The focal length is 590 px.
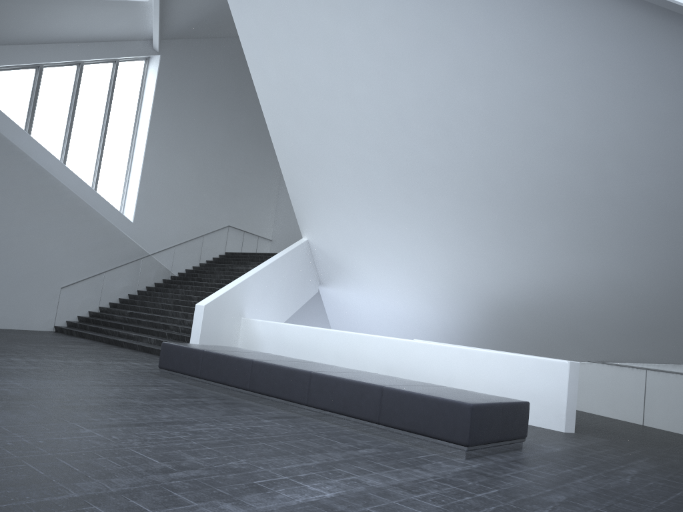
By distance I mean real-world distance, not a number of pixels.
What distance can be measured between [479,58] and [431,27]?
0.98 m

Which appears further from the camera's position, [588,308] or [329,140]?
[329,140]

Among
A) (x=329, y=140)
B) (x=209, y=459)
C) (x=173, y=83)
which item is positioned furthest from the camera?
(x=173, y=83)

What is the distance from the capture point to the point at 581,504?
485 centimetres

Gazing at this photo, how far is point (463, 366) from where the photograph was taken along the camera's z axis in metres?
10.4

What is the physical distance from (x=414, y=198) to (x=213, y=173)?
39.9 feet

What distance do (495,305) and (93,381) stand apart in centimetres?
906

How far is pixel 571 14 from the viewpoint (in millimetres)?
8055

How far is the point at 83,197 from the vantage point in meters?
17.8

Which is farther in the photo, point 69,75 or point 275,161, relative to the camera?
point 275,161

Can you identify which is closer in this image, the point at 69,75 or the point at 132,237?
the point at 69,75

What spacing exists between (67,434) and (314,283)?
47.2 feet

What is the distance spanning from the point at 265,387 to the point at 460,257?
6890 mm

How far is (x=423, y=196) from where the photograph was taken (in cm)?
1297

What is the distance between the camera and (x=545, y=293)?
1240cm

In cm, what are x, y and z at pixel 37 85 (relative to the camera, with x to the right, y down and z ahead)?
(-859, -482, 1672)

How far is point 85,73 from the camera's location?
1829 cm

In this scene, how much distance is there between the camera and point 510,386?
384 inches

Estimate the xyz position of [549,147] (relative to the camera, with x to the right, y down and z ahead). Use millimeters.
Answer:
(3454, -1796, 9802)

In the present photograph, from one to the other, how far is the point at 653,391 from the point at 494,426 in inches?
264

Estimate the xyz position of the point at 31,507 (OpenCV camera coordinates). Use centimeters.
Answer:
(-173, 140, 329)

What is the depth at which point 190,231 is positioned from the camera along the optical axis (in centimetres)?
2224

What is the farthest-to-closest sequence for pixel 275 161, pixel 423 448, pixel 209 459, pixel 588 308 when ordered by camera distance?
pixel 275 161 → pixel 588 308 → pixel 423 448 → pixel 209 459
